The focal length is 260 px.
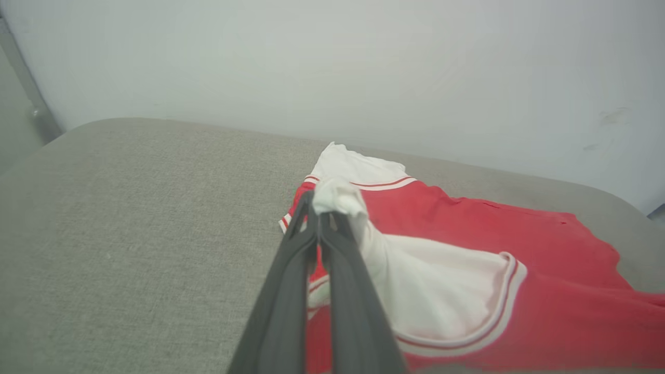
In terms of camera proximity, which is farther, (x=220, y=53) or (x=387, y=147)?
(x=387, y=147)

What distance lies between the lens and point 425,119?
614 millimetres

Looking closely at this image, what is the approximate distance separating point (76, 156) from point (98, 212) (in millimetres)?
134

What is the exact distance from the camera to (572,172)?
722mm

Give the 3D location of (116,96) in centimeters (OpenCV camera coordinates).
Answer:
(-50.4, -19.1, 58.0)

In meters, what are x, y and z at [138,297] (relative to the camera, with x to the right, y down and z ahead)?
(-0.157, 0.098, 0.201)

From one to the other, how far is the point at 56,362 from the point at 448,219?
0.392 metres

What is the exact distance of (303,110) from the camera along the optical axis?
1.962ft

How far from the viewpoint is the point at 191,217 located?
271 millimetres

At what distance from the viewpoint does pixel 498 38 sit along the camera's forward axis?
1.652 ft

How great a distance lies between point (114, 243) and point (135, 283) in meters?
0.054

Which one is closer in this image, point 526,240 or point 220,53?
point 526,240

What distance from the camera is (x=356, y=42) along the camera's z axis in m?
0.508

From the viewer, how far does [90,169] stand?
30.6cm

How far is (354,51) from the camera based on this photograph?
0.519m

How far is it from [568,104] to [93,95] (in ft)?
3.734

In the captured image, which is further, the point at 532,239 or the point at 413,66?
the point at 413,66

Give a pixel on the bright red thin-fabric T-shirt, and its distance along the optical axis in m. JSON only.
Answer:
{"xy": [467, 228], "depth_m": 0.328}
